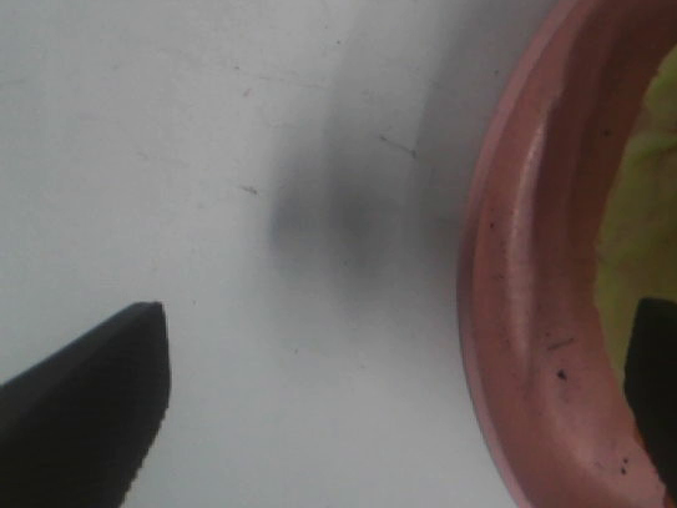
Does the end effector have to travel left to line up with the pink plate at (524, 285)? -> no
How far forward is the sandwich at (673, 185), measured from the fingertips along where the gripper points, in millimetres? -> roughly 33 millimetres
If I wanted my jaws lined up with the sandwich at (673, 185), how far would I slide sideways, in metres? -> right by 0.065 metres
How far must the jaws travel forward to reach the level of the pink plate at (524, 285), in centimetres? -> roughly 4.1 centimetres
